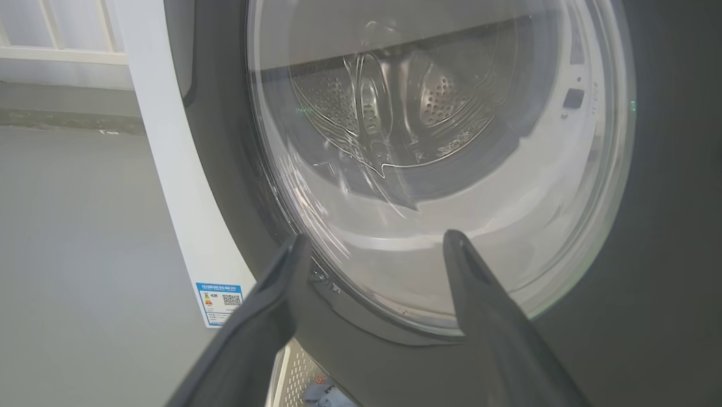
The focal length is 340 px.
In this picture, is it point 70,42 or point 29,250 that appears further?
point 70,42

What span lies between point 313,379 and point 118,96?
1289 mm

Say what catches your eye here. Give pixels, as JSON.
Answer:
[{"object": "steel drum", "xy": [428, 94]}]

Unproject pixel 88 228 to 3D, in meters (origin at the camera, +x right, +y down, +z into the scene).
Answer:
(-0.620, 0.057, 0.805)

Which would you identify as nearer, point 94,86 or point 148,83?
point 148,83

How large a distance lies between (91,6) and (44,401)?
114.8 cm

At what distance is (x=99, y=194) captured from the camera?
919 mm

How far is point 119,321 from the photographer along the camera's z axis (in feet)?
2.041

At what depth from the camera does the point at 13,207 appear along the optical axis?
2.781 feet

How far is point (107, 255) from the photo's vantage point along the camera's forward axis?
0.741m

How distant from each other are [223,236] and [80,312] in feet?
1.238

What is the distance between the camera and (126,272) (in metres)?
0.711

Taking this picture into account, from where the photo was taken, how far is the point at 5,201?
86.1cm

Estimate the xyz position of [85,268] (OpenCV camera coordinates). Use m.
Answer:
(-0.550, 0.131, 0.711)

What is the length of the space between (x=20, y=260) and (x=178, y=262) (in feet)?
1.030

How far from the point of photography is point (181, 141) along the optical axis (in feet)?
1.302

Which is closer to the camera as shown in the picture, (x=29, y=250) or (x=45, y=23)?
(x=29, y=250)

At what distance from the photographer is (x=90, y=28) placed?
1112 mm
